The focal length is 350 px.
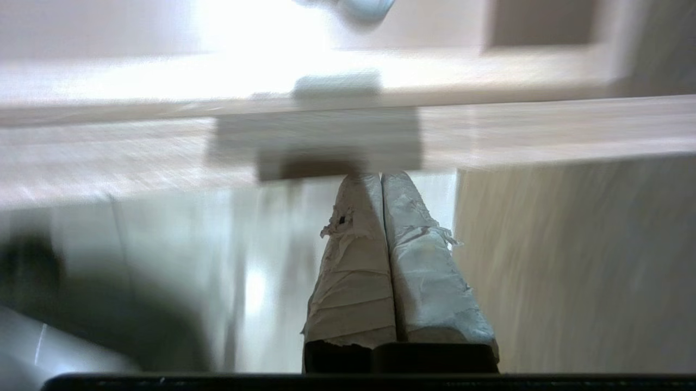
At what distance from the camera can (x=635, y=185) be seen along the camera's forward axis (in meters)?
0.294

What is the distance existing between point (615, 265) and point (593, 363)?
11.4 cm

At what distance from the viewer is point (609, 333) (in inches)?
13.10

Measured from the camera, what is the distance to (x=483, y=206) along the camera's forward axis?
0.545 m

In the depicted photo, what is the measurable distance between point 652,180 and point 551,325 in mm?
214

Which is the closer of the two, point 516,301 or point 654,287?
point 654,287

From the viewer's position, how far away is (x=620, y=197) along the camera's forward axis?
308 millimetres

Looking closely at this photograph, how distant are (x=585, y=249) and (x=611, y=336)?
3.29 inches

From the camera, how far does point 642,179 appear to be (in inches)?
11.32

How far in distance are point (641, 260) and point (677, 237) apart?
0.124 feet

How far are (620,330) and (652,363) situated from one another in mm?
33

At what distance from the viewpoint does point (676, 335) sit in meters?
0.271

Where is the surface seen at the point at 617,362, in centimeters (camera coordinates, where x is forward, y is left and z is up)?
(32.6, -25.3, -15.6)

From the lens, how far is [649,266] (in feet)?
0.944

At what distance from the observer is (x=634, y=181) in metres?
0.295

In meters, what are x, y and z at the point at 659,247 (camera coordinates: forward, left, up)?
(0.278, -0.249, -0.041)

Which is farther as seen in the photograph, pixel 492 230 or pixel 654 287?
pixel 492 230

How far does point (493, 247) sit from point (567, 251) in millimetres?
152

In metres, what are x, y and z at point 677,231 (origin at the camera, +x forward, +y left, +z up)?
(0.263, -0.250, -0.026)

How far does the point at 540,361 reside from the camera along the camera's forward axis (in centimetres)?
43.7

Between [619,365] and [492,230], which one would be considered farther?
[492,230]
